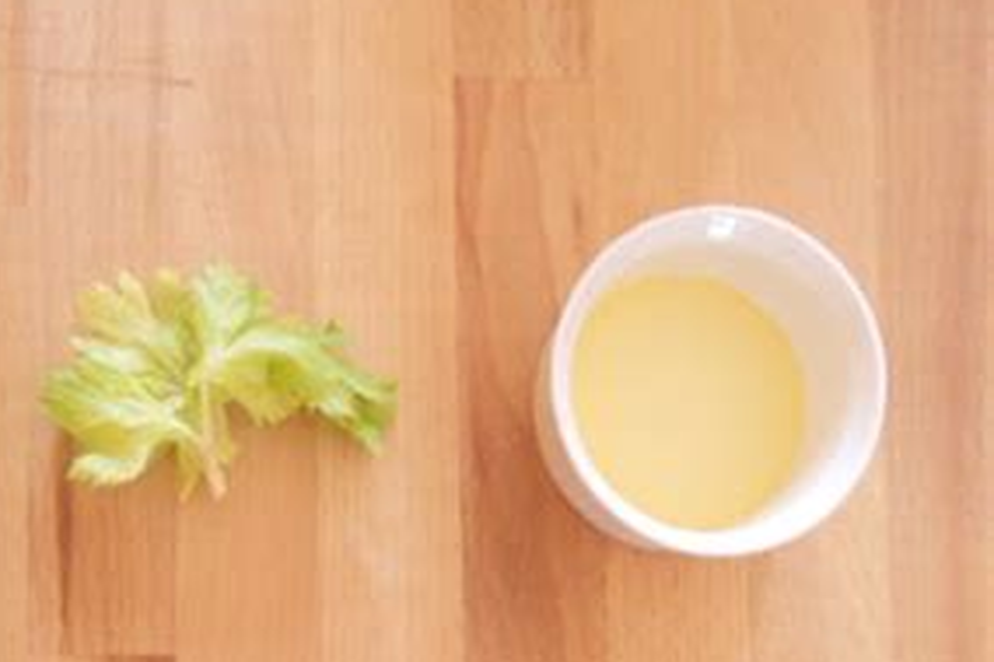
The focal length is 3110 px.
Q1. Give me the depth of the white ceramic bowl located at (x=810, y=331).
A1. The depth of the white ceramic bowl located at (x=810, y=331) is 67.4 centimetres.

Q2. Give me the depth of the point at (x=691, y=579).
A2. The depth of the point at (x=691, y=579) is 69.3 centimetres.

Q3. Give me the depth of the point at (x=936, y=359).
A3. The depth of the point at (x=936, y=359) is 69.5 centimetres.

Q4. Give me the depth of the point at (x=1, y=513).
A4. The depth of the point at (x=1, y=513) is 68.1 centimetres.

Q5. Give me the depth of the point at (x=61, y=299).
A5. The depth of the point at (x=61, y=299) is 68.1 centimetres.

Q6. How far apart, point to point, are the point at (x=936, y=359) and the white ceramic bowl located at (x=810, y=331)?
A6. In the real scene, the point at (x=936, y=359) and the white ceramic bowl located at (x=810, y=331) are separated by 3.9 centimetres, point to point.

